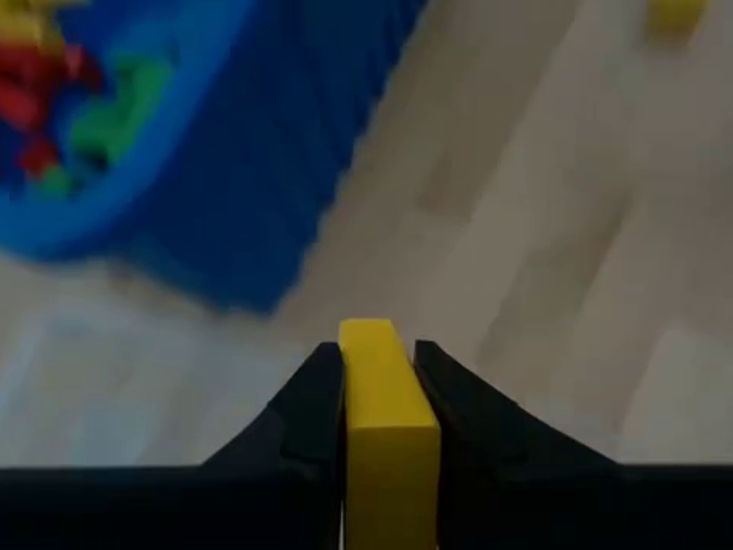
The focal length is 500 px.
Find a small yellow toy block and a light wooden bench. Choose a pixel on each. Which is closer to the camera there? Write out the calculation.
Small yellow toy block: pixel (378, 400), depth ≈ 7.8 cm
Light wooden bench: pixel (560, 289), depth ≈ 31.2 cm
Comparison: 7.8 < 31.2
Answer: small yellow toy block
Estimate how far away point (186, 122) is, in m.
0.169
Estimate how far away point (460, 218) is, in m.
0.346
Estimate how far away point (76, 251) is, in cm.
17.0
